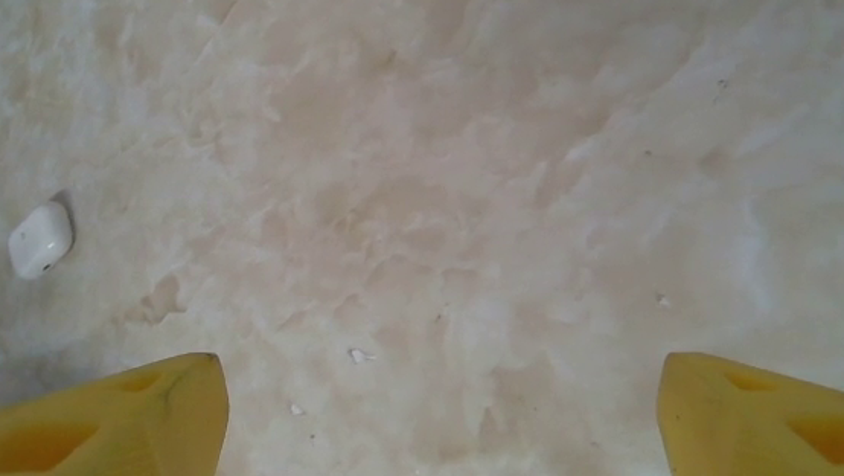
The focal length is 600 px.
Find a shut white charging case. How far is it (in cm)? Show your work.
Location: (40, 238)
Edges: (14, 267), (69, 212)
Span in the image = √((69 - 14)² + (267 - 212)²) = 78 px
Real span ≈ 5.9 cm
Depth = focal length · real span / span in the image = 600 · 5.9 / 78 = 45.4 cm
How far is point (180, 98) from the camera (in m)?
0.40
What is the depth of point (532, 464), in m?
0.25
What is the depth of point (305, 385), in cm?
31.9
